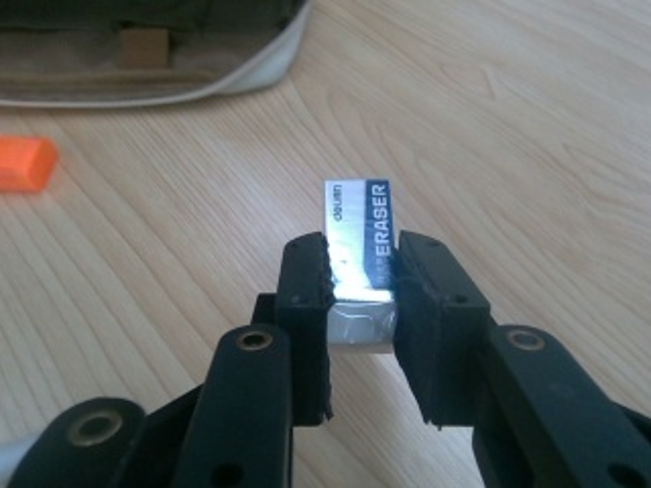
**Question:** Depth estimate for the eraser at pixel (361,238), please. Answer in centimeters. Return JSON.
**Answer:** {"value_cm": 9.0}

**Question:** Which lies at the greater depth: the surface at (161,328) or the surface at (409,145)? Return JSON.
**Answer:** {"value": "surface at (409,145)"}

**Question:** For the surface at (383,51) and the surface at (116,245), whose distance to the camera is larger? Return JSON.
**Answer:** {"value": "surface at (383,51)"}

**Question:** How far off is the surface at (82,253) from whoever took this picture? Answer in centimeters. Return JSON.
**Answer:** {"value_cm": 17.4}

